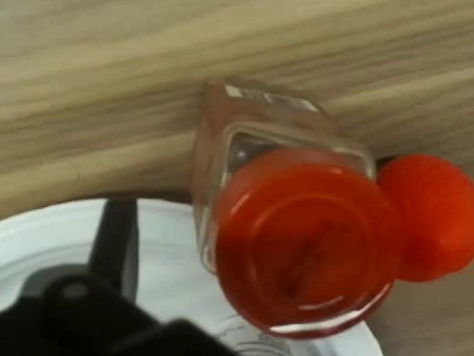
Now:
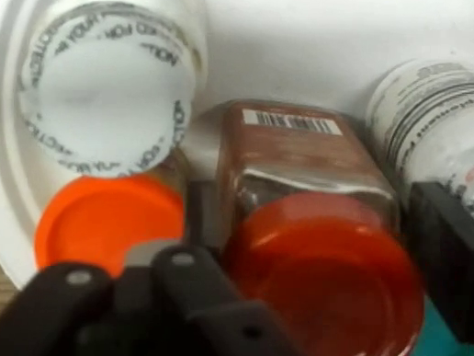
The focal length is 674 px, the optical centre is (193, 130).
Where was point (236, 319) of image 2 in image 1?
on the gripper
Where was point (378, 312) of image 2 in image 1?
moved
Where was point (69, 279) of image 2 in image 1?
on the gripper
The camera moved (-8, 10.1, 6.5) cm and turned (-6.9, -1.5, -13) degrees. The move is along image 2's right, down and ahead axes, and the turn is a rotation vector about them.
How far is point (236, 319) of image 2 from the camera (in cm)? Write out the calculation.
In image 1: it moves with the camera, so can't triangulate
Depth ≈ 9.9 cm
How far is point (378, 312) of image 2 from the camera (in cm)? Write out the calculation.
In image 1: it moved, so can't triangulate
Depth ≈ 14.5 cm
